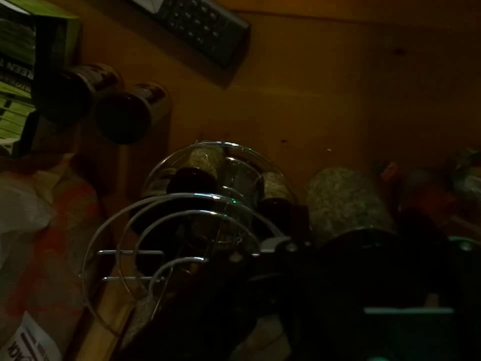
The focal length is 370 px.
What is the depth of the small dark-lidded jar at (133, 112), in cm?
32.3
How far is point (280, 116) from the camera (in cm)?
42.2
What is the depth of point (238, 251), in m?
0.120
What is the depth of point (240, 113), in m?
0.420
